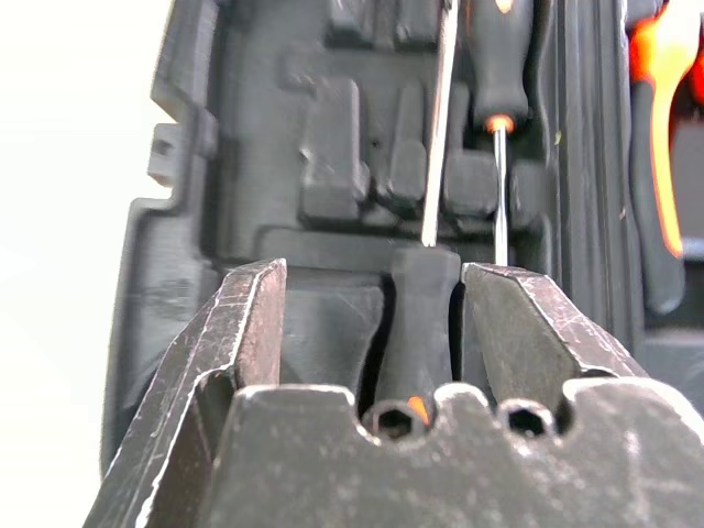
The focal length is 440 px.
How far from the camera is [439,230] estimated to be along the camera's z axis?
0.15 meters

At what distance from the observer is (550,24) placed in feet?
0.52

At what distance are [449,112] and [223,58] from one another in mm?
90

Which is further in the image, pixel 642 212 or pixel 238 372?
pixel 642 212

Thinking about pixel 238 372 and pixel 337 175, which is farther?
pixel 337 175

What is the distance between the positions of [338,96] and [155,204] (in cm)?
7.5

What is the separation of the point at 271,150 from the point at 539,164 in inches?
3.87

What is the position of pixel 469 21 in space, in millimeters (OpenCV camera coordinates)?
(47, -93, 167)

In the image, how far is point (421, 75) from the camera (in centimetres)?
16.8

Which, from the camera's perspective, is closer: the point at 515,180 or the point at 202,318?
the point at 202,318

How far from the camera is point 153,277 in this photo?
14.2cm

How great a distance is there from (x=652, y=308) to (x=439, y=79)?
0.11m

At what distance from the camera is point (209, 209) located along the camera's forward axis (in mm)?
153

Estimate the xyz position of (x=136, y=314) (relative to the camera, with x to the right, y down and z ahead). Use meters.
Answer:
(-0.066, 0.017, 0.135)

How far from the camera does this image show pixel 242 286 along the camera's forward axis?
0.08 m

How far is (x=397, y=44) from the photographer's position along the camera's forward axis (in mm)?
172

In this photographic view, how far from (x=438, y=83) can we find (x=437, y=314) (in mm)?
88

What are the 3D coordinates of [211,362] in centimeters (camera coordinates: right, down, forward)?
(-2.0, 1.5, 6.4)

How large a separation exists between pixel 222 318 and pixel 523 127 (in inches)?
5.27

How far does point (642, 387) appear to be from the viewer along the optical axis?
59mm

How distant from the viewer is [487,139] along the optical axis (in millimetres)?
160
